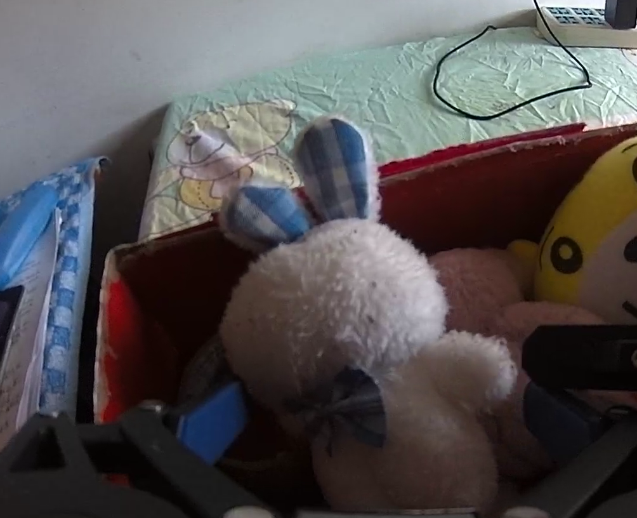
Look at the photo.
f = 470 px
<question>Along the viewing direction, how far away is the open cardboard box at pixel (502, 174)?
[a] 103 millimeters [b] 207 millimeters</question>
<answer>[b]</answer>
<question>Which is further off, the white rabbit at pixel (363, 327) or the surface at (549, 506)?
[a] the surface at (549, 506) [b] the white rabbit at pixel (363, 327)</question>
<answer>[b]</answer>
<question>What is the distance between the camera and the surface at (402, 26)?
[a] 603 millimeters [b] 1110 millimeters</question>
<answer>[a]</answer>
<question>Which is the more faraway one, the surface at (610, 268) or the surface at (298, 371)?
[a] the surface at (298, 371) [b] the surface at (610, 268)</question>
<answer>[b]</answer>
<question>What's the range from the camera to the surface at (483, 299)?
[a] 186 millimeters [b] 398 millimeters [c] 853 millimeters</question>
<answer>[a]</answer>
